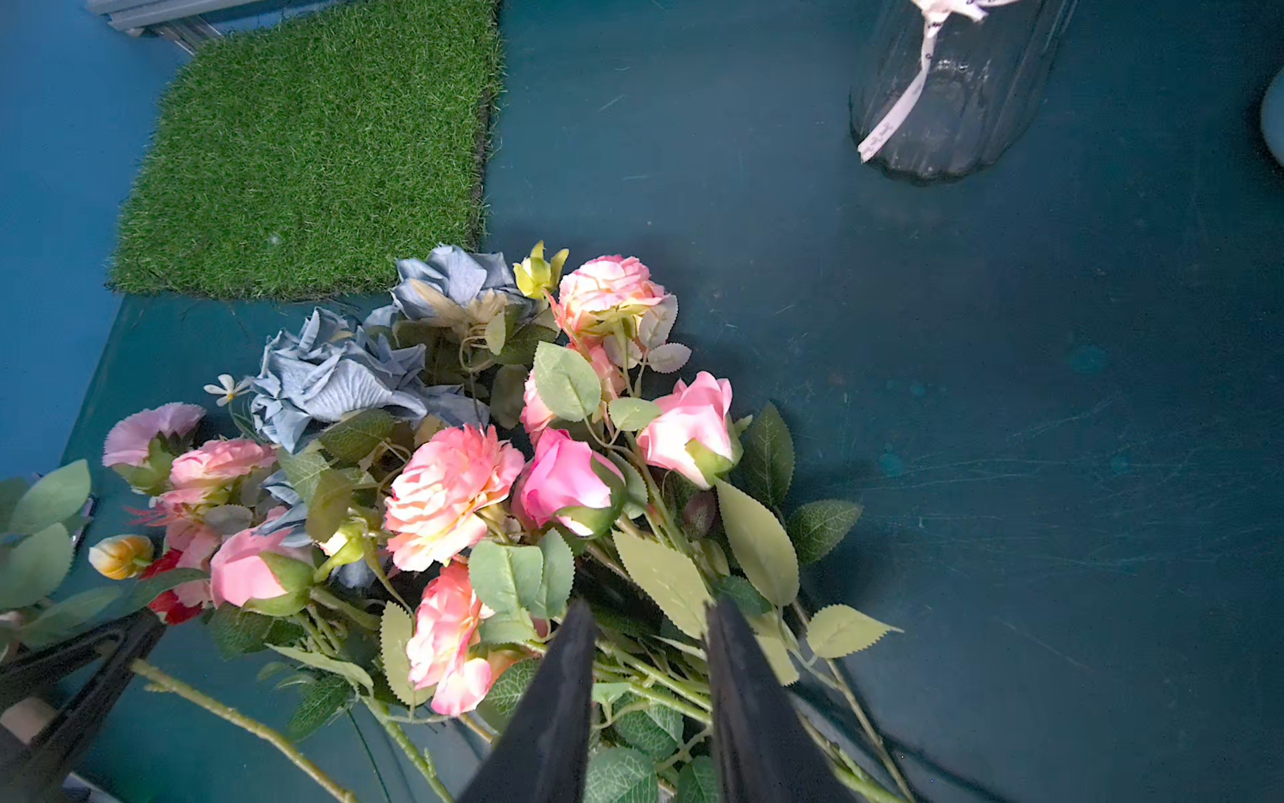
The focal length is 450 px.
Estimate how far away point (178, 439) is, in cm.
40.9
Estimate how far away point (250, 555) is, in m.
0.28
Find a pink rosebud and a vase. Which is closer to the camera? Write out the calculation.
Pink rosebud: pixel (693, 411), depth: about 25.7 cm
Vase: pixel (983, 62), depth: about 21.3 cm
Depths: 21.3 < 25.7
Answer: vase
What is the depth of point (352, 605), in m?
0.30
